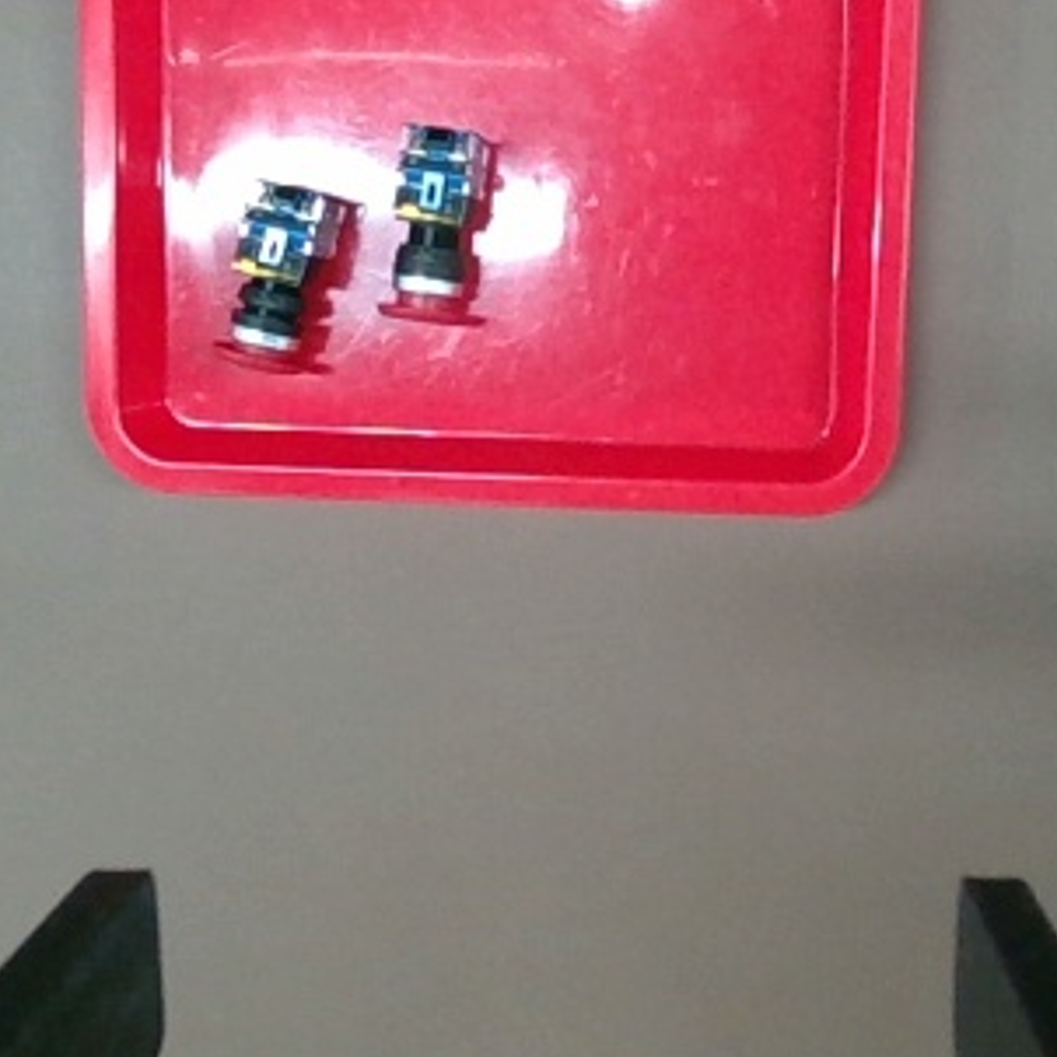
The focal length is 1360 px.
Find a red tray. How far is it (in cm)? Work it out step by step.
Pixel: (670, 19)
Endpoints: (84, 162), (906, 179)
Span in pixels = sqrt((906 - 84)**2 + (179 - 162)**2) = 822 px
True span ~ 33.1 cm
Depth = focal length * true span / span in pixels = 1360 * 33.1 / 822 = 54.8 cm
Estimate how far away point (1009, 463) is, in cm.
57.6
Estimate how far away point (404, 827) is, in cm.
60.5
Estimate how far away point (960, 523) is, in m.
0.579
